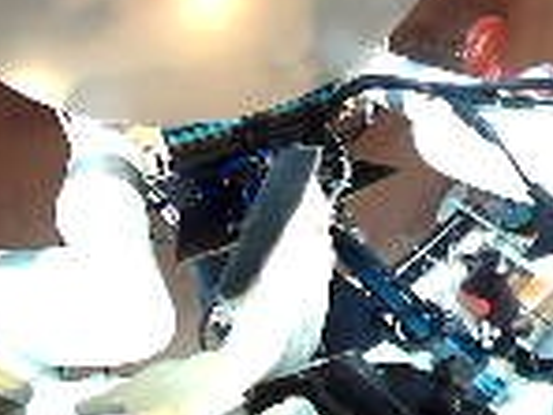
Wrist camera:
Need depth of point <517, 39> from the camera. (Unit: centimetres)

Roughly 177.8 centimetres.

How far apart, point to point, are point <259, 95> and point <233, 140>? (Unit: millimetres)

Roughly 125 millimetres.

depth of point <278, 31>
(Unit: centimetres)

Roughly 31.3 centimetres.

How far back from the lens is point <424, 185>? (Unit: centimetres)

Roughly 240.8 centimetres.

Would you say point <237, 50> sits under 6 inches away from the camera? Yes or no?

No.

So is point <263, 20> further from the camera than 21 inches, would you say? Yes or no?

No.

